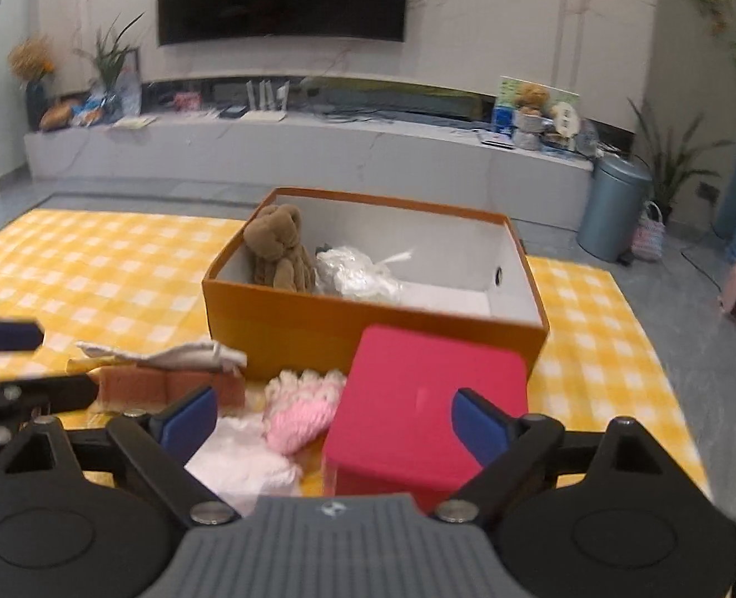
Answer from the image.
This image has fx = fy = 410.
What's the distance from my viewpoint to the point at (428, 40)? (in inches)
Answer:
61.6 inches.
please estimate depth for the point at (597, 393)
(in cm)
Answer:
41.0 centimetres.
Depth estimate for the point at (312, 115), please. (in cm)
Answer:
176.2 centimetres.
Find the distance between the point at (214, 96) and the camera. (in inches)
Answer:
72.6 inches.
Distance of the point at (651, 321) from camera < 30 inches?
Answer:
Nope.
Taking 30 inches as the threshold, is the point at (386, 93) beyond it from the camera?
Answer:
Yep.
